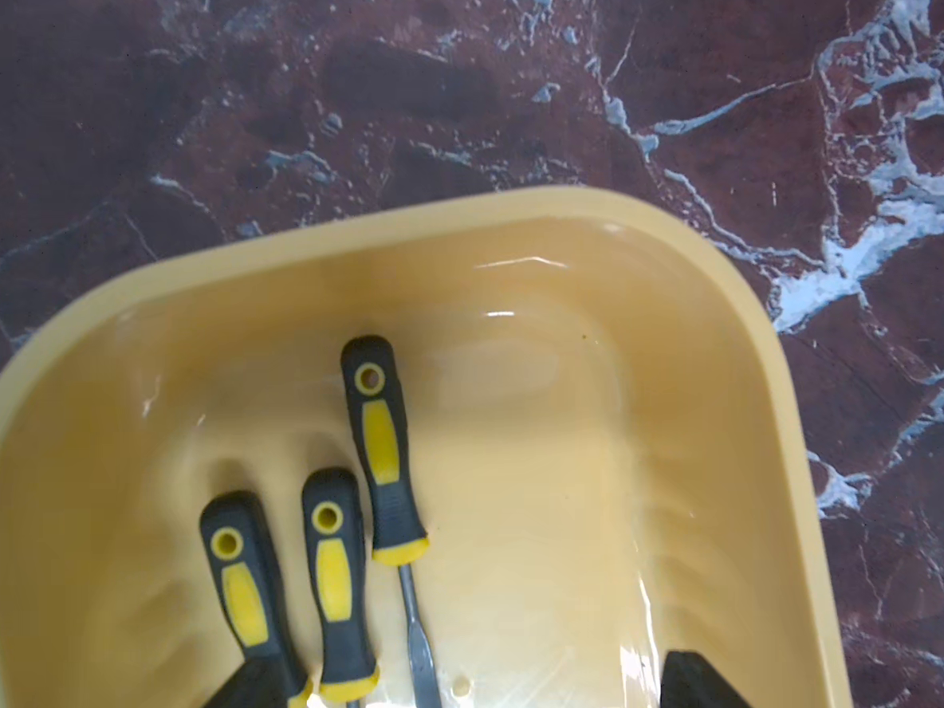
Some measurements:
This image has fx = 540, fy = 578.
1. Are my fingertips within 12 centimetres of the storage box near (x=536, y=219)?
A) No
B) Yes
B
